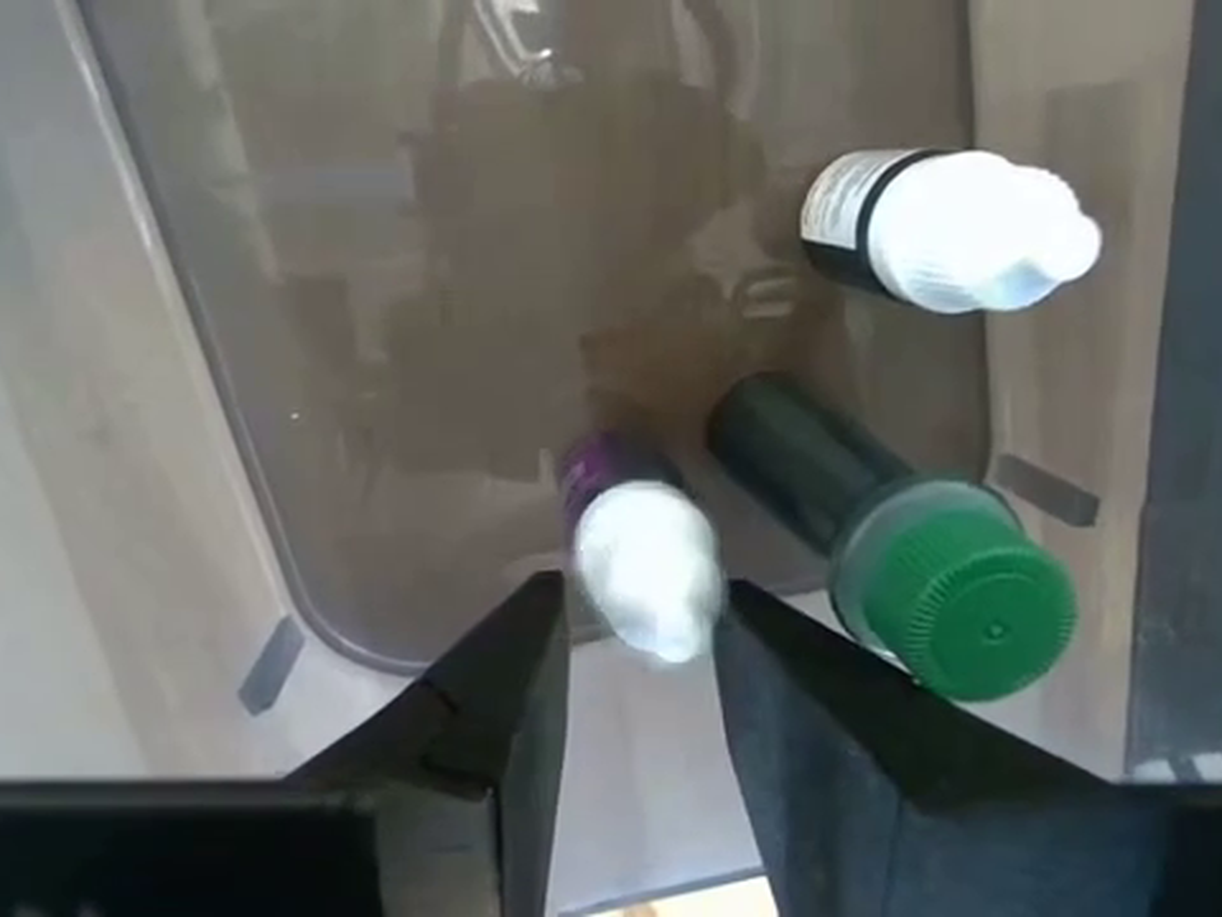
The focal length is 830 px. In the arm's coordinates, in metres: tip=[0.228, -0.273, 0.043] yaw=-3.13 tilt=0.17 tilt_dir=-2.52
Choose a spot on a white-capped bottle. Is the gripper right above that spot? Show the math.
White-capped bottle: pixel (642, 554)
Where the gripper would land: (643, 609)
Offset right in the image ≈ -0.002 m
Offset up in the image ≈ 0.010 m
Image right, in the arm's axes = (cos(yaw), sin(yaw)) = (cos(-3.13), sin(-3.13)) = (-1.000, -0.012)
Image up, in the arm's axes = (-sin(yaw), cos(yaw)) = (0.012, -1.000)
Move = offset right × image right + offset up × image up = -0.002 × (-1.000, -0.012) + 0.010 × (0.012, -1.000) = (0.002, -0.010) m
New position = tip + move = (0.228, -0.273) + (0.002, -0.010) = (0.230, -0.283) m
Length of the move = √(0.002² + (-0.010)²) = 0.010 m
Lined up (within 0.02 m)? 0.010 < 0.02, so yes
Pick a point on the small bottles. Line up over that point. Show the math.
Small bottles: pixel (943, 227)
Where the gripper would land: (643, 609)
Offset right in the image ≈ 0.028 m
Offset up in the image ≈ 0.048 m
Image right, in the arm's axes = (cos(yaw), sin(yaw)) = (cos(-3.13), sin(-3.13)) = (-1.000, -0.012)
Image up, in the arm's axes = (-sin(yaw), cos(yaw)) = (0.012, -1.000)
Move = offset right × image right + offset up × image up = 0.028 × (-1.000, -0.012) + 0.048 × (0.012, -1.000) = (-0.027, -0.048) m
New position = tip + move = (0.228, -0.273) + (-0.027, -0.048) = (0.201, -0.321) m
Length of the move = √((-0.027)² + (-0.048)²) = 0.055 m
Lined up before the move (within 0.02 m)? 0.055 ≥ 0.02, so no
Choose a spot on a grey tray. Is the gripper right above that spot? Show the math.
Grey tray: pixel (383, 383)
Where the gripper would land: (643, 609)
Offset right in the image ≈ -0.035 m
Offset up in the image ≈ 0.025 m
Image right, in the arm's axes = (cos(yaw), sin(yaw)) = (cos(-3.13), sin(-3.13)) = (-1.000, -0.012)
Image up, in the arm's axes = (-sin(yaw), cos(yaw)) = (0.012, -1.000)
Move = offset right × image right + offset up × image up = -0.035 × (-1.000, -0.012) + 0.025 × (0.012, -1.000) = (0.035, -0.025) m
New position = tip + move = (0.228, -0.273) + (0.035, -0.025) = (0.263, -0.298) m
Length of the move = √(0.035² + (-0.025)²) = 0.043 m
Lined up (within 0.02 m)? 0.043 ≥ 0.02, so no
